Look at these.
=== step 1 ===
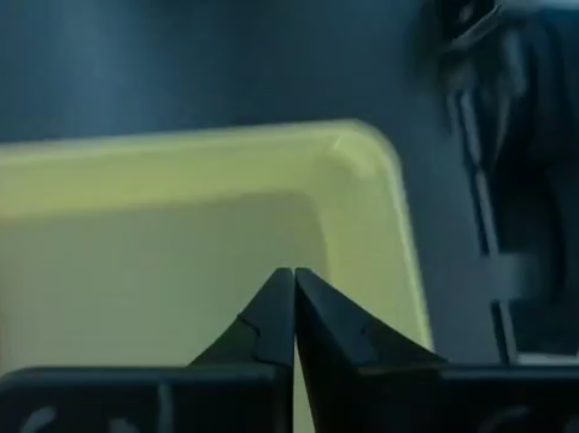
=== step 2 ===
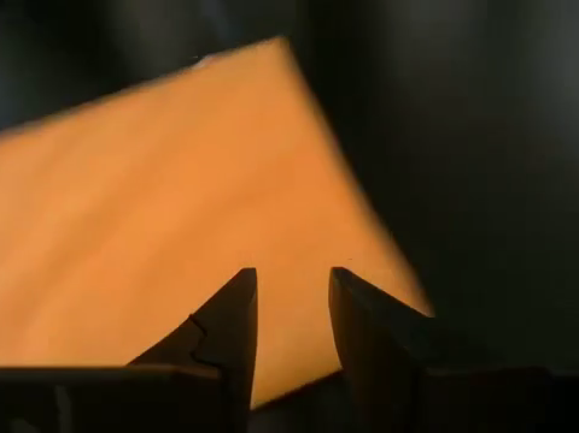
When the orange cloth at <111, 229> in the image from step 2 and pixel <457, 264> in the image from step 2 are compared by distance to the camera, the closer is pixel <457, 264> in the image from step 2.
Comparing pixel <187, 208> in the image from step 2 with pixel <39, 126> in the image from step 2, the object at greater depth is pixel <39, 126> in the image from step 2.
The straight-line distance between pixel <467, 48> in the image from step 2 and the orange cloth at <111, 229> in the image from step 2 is 209 millimetres.
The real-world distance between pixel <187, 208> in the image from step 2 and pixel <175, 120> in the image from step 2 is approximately 63 millimetres.
